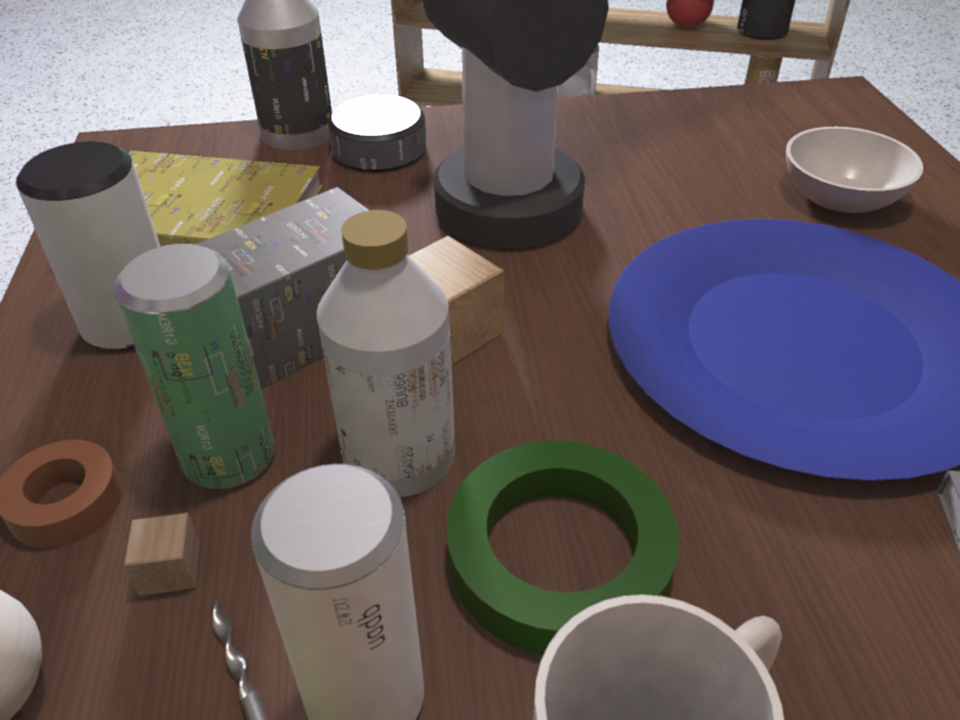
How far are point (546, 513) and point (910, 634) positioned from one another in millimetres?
185

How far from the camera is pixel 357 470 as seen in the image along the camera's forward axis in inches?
12.03

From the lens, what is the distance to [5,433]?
19.87 inches

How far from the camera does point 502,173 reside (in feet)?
2.037

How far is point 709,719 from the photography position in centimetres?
31.9

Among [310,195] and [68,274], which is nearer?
[68,274]

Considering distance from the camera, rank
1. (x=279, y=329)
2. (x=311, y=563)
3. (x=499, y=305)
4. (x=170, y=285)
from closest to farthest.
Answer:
(x=311, y=563), (x=170, y=285), (x=279, y=329), (x=499, y=305)

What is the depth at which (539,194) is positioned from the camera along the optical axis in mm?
634

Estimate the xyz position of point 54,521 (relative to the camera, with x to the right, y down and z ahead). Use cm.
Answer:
(-21.9, 8.3, 43.2)

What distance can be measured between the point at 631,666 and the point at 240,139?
0.623 metres

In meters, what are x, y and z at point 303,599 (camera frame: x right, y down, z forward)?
(-0.059, 0.080, 0.280)

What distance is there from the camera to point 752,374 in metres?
0.530

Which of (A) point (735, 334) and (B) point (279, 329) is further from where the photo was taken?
(A) point (735, 334)

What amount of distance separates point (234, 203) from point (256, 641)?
1.229ft

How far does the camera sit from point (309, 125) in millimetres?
752

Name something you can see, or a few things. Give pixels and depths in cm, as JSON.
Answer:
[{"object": "bowl", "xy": [851, 168], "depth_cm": 70.8}]

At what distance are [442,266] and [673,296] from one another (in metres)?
0.166

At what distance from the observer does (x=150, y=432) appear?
0.504 metres
